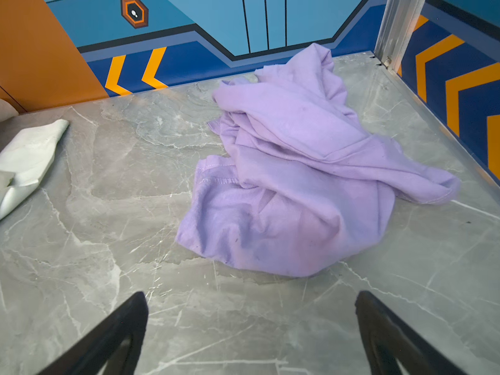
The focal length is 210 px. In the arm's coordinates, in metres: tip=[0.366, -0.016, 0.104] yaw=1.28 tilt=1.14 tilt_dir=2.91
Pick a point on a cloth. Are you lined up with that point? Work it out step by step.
Cloth: at (292, 203)
Spot straight below the gripper: (266, 326)
Gap right in the picture ≈ 0.032 m
Gap up in the picture ≈ 0.083 m
Picture right, in the arm's axes = (cos(yaw), sin(yaw)) = (cos(1.28), sin(1.28)) = (0.287, 0.958)
Picture up, in the arm's axes = (-sin(yaw), cos(yaw)) = (-0.958, 0.287)
Move = gap right × picture right + gap up × picture up = 0.032 × (0.287, 0.958) + 0.083 × (-0.958, 0.287) = (-0.070, 0.054) m
Target = tip + move = (0.366, -0.016) + (-0.070, 0.054) = (0.296, 0.038) m
Distance to move = √((-0.070)² + 0.054²) = 0.088 m
Lined up (within 0.02 m)? 0.088 ≥ 0.02, so no
